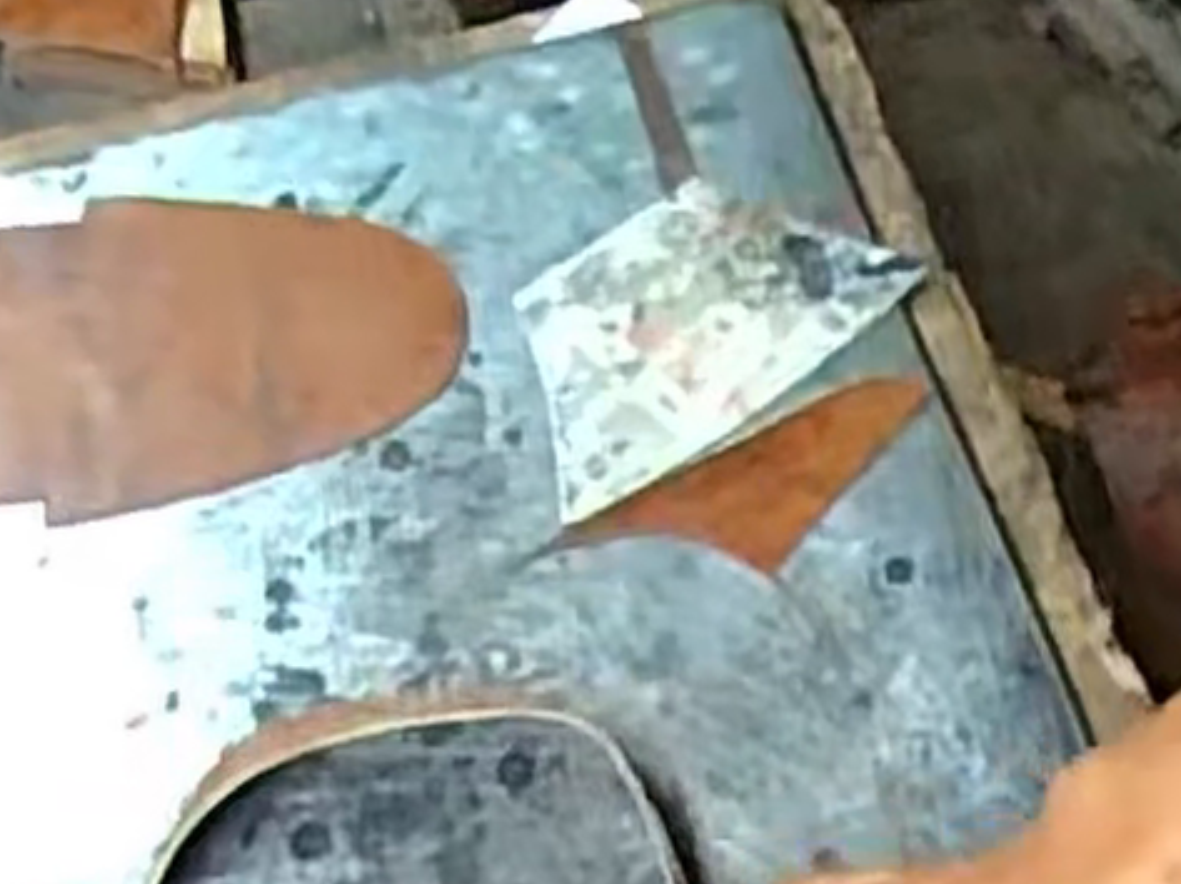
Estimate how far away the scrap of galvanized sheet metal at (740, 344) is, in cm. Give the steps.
Opposite edges: (555, 497), (920, 263)
Physical span ≈ 12.2 cm
Span in pixels = √((920 − 555)² + (497 − 263)²) = 434 px
Focal length ≈ 1910 px
Depth = focal length × physical span / span in pixels = 1910 × 12.2 / 434 = 53.7 cm
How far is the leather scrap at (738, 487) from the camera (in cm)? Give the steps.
Opposite edges: (567, 550), (897, 377)
Physical span ≈ 9.8 cm
Span in pixels = √((897 − 567)² + (550 − 377)²) = 373 px
Depth = focal length × physical span / span in pixels = 1910 × 9.8 / 373 = 50.2 cm
